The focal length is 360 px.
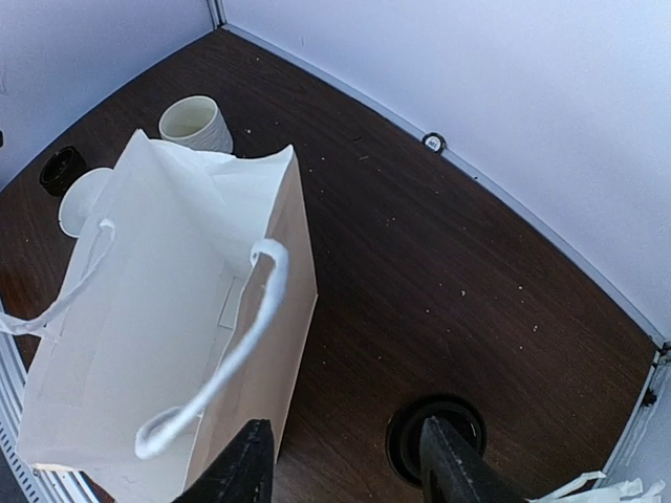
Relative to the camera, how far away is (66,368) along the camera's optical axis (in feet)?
0.513

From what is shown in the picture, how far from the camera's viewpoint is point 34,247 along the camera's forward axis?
0.454 m

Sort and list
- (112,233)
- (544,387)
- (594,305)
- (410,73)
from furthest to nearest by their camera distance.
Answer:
(410,73)
(594,305)
(544,387)
(112,233)

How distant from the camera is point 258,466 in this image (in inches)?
2.89

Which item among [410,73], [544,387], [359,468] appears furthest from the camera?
[410,73]

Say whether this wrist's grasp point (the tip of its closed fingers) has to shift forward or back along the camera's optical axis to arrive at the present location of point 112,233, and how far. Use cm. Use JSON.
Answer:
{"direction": "forward", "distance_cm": 9.5}

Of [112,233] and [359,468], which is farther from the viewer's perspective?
[359,468]

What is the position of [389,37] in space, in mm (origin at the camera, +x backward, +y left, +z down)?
(-475, -74, -323)

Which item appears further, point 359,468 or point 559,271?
point 559,271

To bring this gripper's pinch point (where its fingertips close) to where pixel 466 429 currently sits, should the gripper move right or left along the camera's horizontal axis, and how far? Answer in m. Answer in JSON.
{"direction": "right", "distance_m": 0.101}

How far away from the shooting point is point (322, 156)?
0.527 meters

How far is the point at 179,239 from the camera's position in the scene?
0.880 feet

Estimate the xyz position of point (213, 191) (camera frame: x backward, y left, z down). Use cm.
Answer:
(-22.8, 8.6, -3.9)

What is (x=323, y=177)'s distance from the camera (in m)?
0.509

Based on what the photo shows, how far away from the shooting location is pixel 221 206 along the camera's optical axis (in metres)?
0.248

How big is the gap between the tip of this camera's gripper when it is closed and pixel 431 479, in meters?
0.027

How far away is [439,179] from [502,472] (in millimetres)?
412

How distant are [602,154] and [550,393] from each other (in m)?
0.310

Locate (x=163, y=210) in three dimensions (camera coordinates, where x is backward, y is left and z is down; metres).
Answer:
(-0.235, 0.129, -0.028)

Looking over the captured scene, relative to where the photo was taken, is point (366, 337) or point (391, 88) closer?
point (366, 337)

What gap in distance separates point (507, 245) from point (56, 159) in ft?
2.514

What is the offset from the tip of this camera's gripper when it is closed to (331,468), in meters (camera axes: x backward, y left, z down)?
(-0.253, 0.012, 0.190)

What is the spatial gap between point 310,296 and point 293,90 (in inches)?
15.72

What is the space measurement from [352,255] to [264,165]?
0.276 m

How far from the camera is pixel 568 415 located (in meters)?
0.363

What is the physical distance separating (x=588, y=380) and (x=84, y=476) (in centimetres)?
68.9

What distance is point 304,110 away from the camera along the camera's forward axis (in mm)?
572
